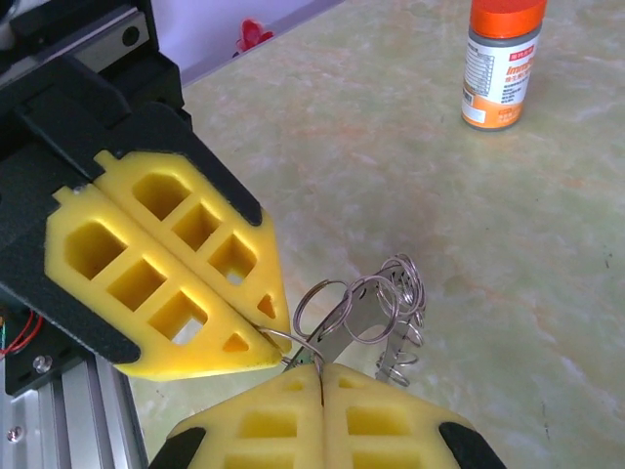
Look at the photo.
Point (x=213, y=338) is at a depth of 8.9 cm.
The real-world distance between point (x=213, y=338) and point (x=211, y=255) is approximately 2.0 cm.
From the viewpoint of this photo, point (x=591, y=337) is 23.3 cm away.
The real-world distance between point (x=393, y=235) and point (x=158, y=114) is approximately 24.2 cm.
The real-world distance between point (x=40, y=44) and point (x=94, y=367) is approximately 28.8 cm.
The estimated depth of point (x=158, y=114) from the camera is 9.2 cm.
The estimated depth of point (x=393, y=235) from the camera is 31.0 cm.
